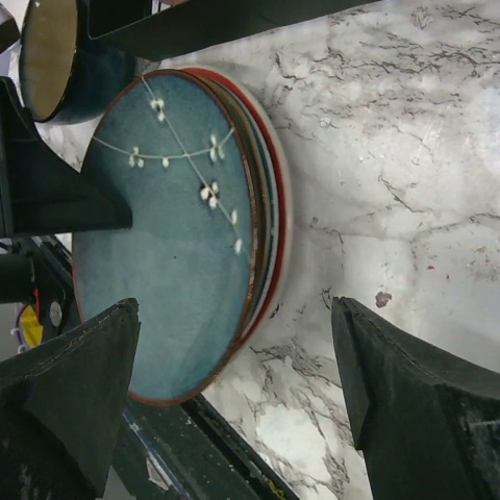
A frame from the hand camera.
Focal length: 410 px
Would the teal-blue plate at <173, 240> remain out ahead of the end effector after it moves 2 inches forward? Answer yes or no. Yes
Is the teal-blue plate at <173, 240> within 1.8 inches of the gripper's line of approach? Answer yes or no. No
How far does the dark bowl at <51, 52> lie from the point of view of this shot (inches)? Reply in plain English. The camera is 13.5 inches from the dark bowl at <51, 52>.
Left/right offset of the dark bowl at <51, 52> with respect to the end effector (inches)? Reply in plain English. Around 6.5 inches to the left.
